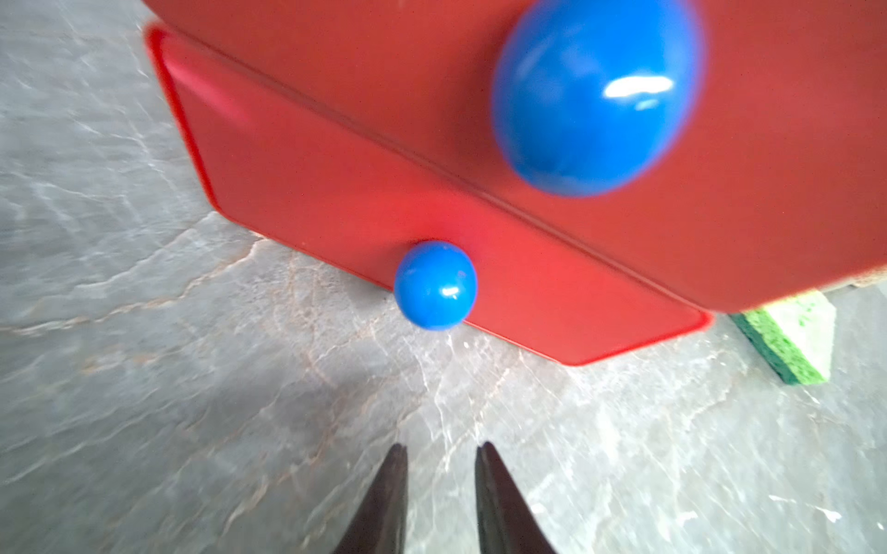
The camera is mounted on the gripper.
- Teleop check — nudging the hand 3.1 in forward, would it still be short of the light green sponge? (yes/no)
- Yes
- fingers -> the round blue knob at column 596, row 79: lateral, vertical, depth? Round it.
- It's 1 in to the right, 4 in up and 0 in back.
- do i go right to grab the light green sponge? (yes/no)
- Yes
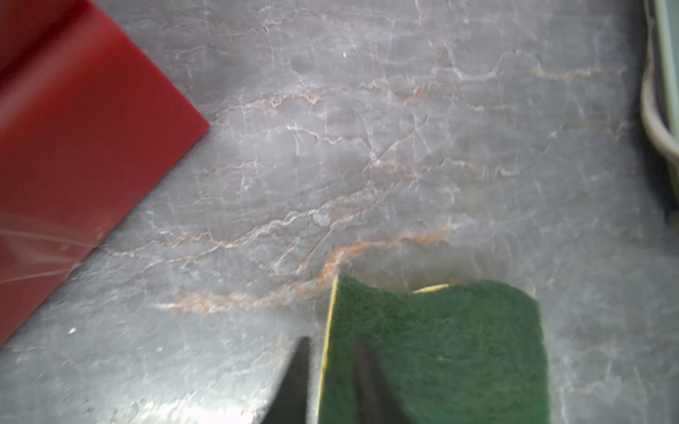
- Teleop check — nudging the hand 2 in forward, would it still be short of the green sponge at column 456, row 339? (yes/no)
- No
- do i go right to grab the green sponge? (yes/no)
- Yes
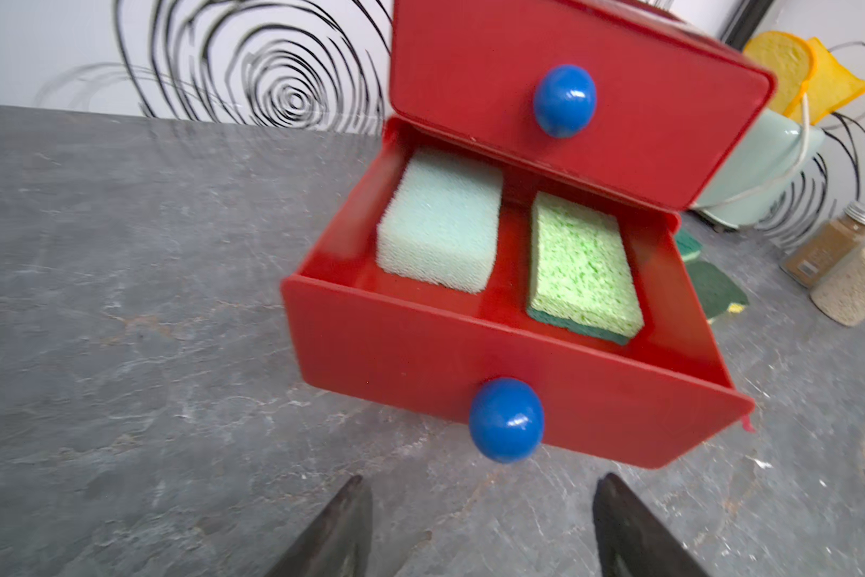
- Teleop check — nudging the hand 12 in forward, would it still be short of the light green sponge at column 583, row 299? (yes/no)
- No
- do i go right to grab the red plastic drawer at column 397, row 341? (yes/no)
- No
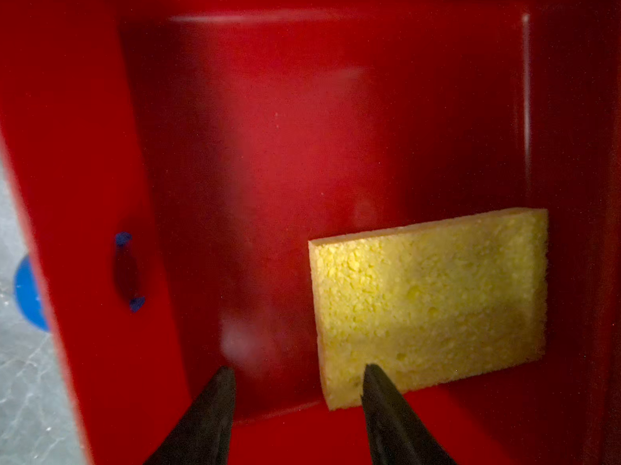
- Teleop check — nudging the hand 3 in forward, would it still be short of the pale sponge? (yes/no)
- No
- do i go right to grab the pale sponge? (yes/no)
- Yes
